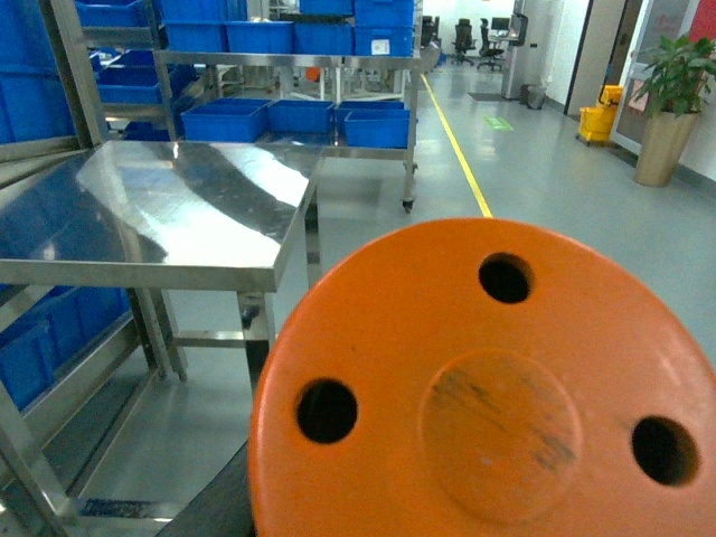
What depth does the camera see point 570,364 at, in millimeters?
Somewhere near 70mm.
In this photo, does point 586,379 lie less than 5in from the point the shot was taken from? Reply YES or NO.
YES
